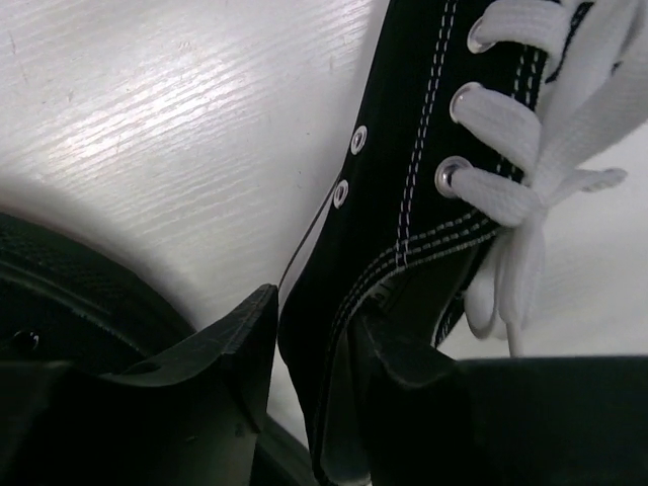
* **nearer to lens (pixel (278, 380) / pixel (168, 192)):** pixel (168, 192)
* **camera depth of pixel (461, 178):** 86 mm
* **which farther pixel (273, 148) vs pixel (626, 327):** pixel (626, 327)
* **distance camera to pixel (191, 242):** 171 mm
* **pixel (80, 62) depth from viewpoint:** 143 mm
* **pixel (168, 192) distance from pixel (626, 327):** 227 mm
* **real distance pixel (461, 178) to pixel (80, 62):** 143 mm
